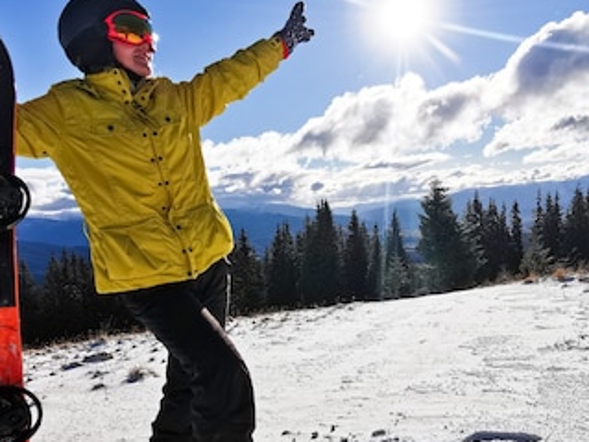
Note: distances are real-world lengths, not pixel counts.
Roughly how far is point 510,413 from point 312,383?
188 cm

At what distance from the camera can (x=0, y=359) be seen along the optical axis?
6.93 ft

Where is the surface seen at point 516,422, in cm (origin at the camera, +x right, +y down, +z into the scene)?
(122, 111, 303)

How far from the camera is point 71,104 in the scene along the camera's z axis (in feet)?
8.09

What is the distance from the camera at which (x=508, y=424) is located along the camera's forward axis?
3016mm

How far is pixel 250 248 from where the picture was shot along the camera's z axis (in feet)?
166

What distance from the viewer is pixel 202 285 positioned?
2.61 meters

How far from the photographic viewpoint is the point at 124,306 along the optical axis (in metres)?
2.52

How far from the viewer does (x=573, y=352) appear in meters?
4.46

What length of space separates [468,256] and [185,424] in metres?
45.2

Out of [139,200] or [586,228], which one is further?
[586,228]

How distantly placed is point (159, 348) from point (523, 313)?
465cm

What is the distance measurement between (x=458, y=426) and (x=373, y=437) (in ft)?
1.58

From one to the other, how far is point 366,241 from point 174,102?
2316 inches

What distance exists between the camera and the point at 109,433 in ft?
13.1

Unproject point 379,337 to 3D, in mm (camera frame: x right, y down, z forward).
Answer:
(997, 1366, 6606)

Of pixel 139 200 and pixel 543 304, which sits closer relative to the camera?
pixel 139 200

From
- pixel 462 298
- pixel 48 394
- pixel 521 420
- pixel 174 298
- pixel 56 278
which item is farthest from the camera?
pixel 56 278

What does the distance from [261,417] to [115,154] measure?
223 centimetres

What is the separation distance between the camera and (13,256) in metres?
2.28

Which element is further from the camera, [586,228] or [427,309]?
[586,228]

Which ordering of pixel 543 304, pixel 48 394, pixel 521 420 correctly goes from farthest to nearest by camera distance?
pixel 543 304 → pixel 48 394 → pixel 521 420

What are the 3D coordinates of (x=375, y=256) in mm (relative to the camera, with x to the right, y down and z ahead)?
(8699, 3858, 61015)
